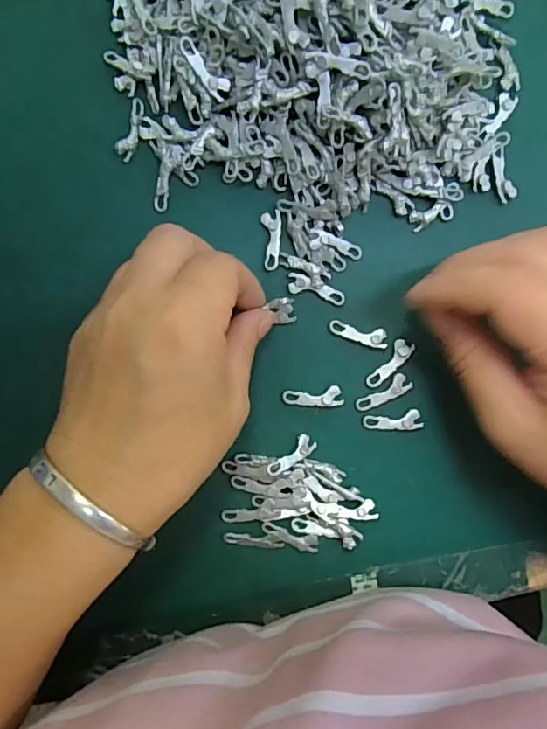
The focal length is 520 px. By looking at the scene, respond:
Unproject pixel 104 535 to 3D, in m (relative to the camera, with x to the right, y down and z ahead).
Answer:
(-0.059, 0.059, 0.181)

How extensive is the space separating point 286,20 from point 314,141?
4.8 cm

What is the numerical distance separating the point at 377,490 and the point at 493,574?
0.073m

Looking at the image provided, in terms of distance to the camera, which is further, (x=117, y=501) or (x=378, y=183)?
(x=378, y=183)

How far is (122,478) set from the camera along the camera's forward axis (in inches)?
7.06

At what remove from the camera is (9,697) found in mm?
177

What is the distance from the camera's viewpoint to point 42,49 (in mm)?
240

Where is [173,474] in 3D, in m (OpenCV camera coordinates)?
(-0.035, 0.039, 0.184)

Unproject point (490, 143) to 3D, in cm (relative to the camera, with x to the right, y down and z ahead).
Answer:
(10.3, -10.4, 24.7)

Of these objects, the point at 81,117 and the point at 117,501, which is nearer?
the point at 117,501

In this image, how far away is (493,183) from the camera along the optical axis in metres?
0.254

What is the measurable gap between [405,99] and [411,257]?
7.0cm

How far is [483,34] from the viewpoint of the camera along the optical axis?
25.1 centimetres

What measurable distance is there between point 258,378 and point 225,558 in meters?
0.089

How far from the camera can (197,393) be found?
18.5cm

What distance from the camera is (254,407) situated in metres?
0.253

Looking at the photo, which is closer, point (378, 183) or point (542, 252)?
point (542, 252)

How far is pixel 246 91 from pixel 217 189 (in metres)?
0.044

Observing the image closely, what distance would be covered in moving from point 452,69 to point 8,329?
0.235m

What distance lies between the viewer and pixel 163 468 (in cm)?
18.3

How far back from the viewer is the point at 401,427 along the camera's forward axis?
0.834 ft
